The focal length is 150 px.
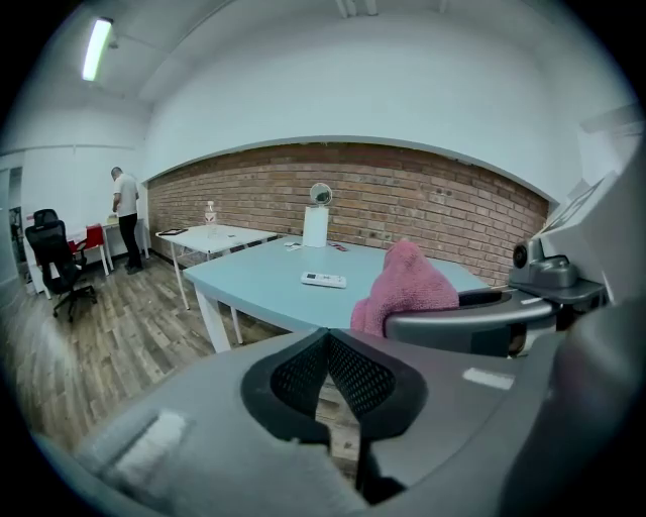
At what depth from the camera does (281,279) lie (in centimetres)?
43.0

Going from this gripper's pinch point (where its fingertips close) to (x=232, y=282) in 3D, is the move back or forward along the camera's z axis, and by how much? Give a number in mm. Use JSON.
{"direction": "forward", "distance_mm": 265}

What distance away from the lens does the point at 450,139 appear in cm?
58.5

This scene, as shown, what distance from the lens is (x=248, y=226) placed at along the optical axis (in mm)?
1183

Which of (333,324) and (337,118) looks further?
(337,118)

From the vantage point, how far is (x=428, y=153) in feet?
2.449

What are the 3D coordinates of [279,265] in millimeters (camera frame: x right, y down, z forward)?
(-169, 35, 527)

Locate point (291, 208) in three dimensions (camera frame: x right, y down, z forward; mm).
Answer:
(-255, -336, 1056)

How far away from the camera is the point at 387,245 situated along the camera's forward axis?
3.096 ft

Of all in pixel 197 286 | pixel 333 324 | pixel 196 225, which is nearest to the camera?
pixel 333 324

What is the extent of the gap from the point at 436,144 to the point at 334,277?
90.2cm

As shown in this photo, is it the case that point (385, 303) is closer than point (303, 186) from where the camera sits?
Yes

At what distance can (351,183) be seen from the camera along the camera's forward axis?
0.916 metres

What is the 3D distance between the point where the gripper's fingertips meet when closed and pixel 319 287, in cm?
30.3

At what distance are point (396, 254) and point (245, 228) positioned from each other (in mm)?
1310

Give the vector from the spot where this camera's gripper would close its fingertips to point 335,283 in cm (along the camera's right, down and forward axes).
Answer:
(1.6, 2.3, 30.2)

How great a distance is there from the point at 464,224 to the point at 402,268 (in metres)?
1.086

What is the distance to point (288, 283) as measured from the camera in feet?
1.359

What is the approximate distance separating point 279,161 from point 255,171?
222mm

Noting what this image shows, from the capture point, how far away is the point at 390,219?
2.965ft

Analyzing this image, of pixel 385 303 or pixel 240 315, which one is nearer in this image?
pixel 385 303

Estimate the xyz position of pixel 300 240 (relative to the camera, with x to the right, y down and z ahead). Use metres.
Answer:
(-0.160, -0.087, 0.912)

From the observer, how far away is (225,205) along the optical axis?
3.960 ft

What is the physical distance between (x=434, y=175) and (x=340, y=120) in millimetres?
656

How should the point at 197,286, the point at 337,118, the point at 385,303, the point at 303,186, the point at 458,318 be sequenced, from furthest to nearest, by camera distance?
the point at 303,186
the point at 337,118
the point at 197,286
the point at 385,303
the point at 458,318

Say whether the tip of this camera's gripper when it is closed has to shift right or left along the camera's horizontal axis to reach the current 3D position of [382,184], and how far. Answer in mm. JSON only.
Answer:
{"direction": "right", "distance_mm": 336}

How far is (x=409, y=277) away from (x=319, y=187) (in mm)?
821
